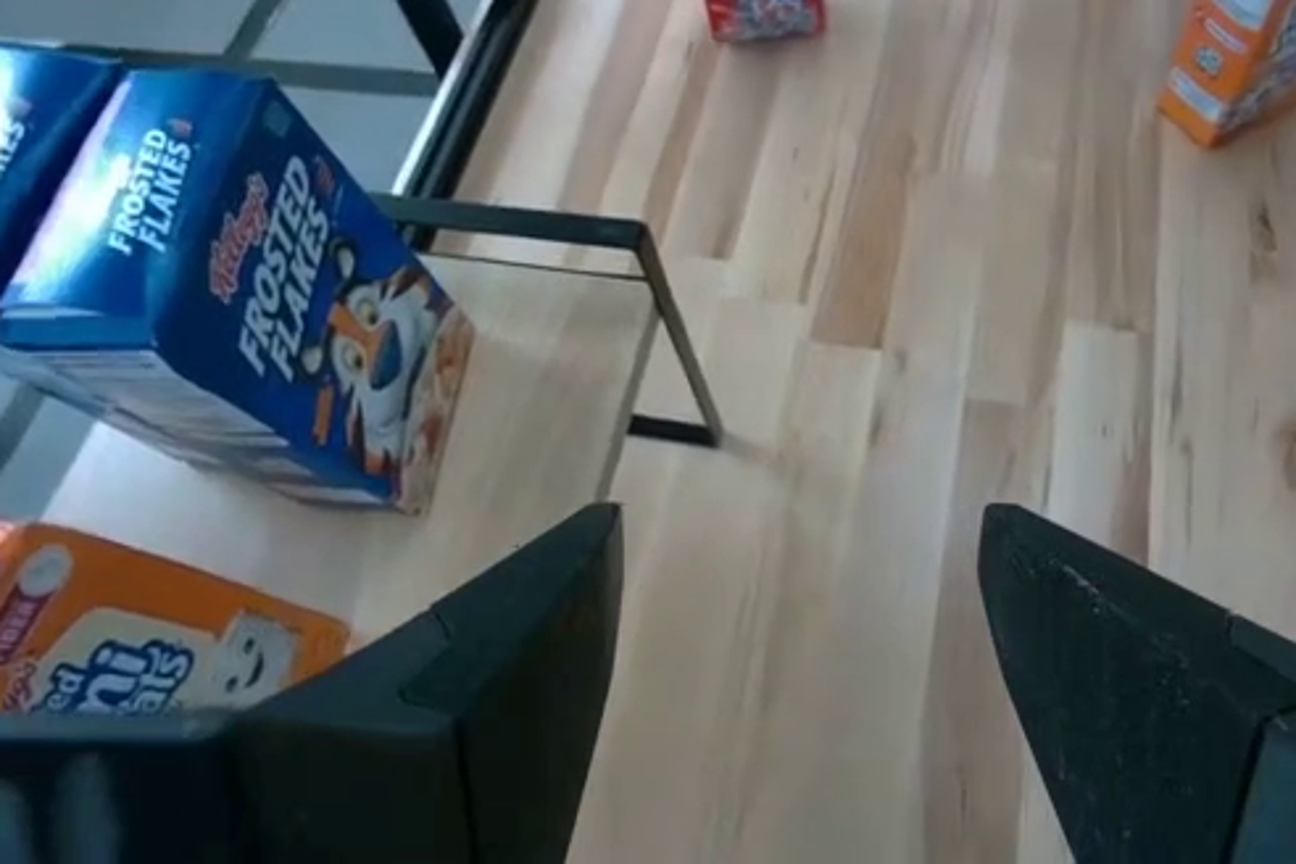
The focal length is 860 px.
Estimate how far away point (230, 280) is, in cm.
19.2
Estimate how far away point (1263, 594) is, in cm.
36.9
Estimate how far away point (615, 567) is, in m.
0.097
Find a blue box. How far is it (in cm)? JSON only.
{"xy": [222, 293], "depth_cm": 18.9}
